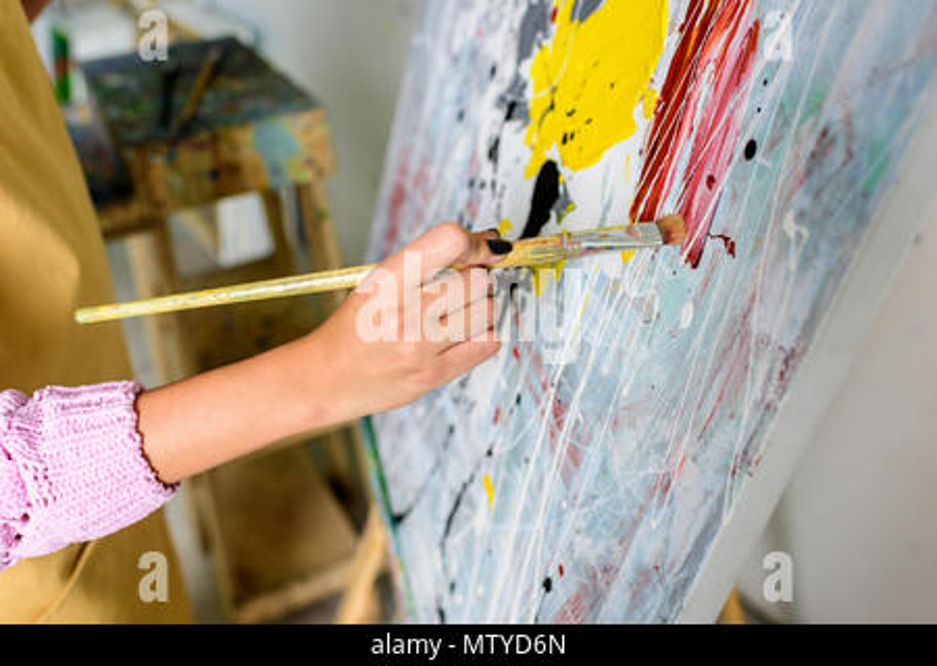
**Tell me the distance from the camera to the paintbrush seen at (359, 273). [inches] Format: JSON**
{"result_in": 23.6}

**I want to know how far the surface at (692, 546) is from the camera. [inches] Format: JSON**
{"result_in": 24.3}

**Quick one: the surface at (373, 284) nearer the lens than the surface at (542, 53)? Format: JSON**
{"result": true}

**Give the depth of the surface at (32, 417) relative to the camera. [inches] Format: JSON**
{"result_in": 23.3}

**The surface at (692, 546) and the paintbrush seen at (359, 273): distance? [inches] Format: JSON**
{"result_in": 8.6}

